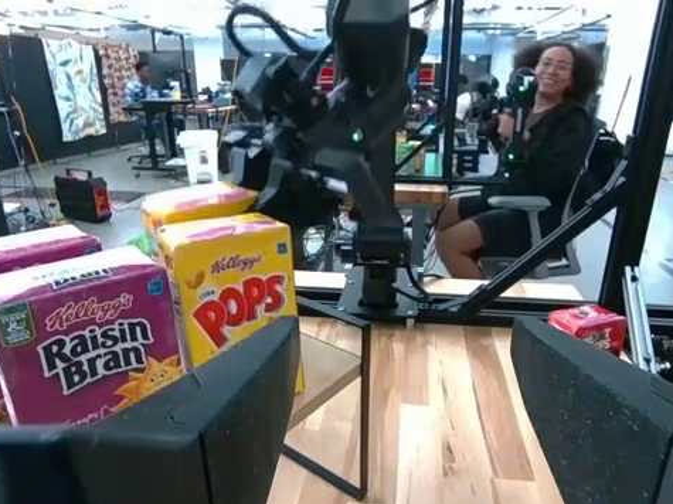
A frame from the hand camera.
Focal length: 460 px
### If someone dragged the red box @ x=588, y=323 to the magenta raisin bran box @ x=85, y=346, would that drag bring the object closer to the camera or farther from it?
closer

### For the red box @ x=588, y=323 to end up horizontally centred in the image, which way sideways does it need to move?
left

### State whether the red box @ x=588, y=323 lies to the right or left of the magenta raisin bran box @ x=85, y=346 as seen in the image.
right

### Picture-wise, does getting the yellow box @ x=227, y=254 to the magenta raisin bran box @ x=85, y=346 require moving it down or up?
down

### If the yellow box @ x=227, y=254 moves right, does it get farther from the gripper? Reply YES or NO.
NO

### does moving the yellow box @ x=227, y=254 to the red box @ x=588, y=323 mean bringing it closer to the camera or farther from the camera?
farther

